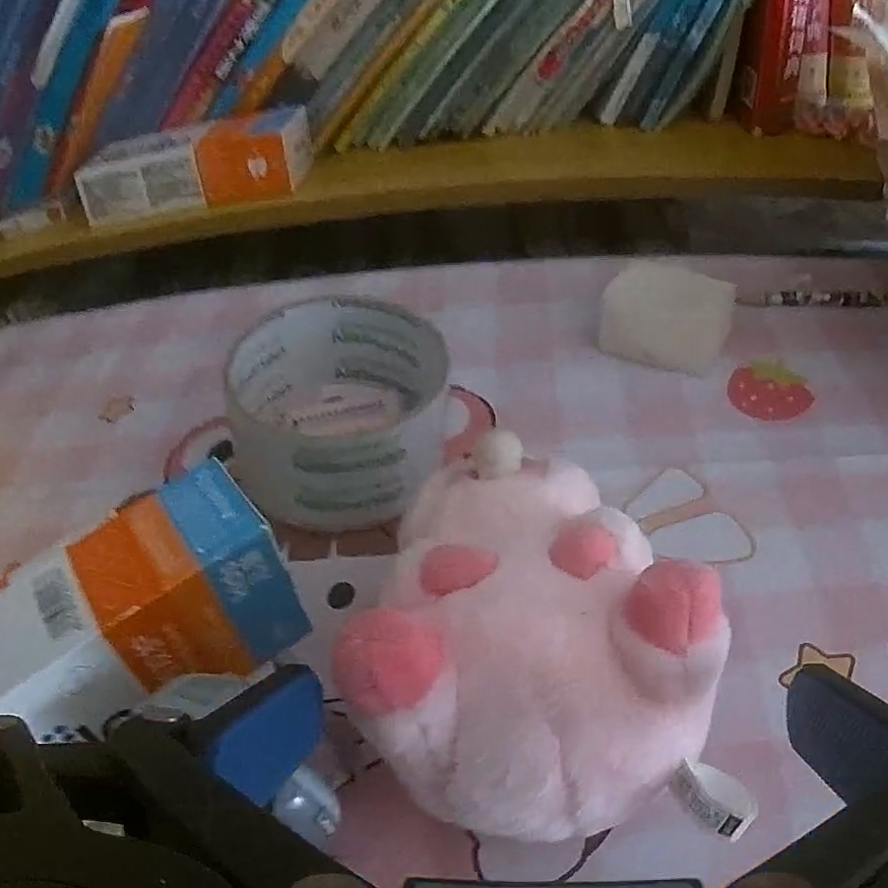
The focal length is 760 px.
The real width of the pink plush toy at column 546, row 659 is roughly 3.2 in.
